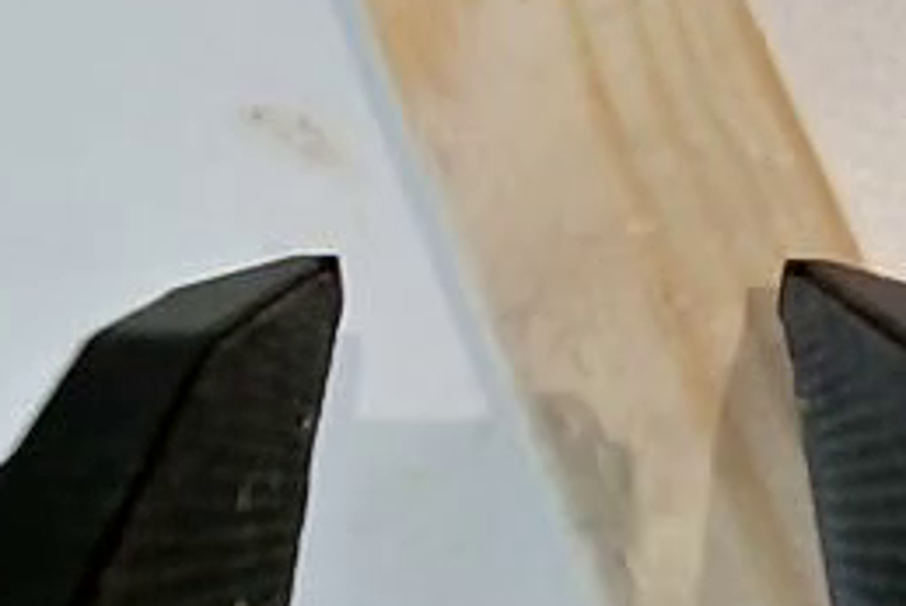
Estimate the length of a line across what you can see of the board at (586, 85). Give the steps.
Actual size ≈ 3.7 cm
Endpoints: (422, 149), (755, 21)
Apparent size = √((755 - 422)² + (149 - 21)²) = 357 px
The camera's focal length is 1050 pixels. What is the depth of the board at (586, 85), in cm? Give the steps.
Depth = focal length · actual size / apparent size = 1050 · 3.7 / 357 = 10.9 cm
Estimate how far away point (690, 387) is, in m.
0.105
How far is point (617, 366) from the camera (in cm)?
10.6
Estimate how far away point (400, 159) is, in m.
0.124
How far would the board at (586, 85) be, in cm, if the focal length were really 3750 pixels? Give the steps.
Depth = focal length · actual size / apparent size = 3750 · 3.7 / 357 = 38.9 cm
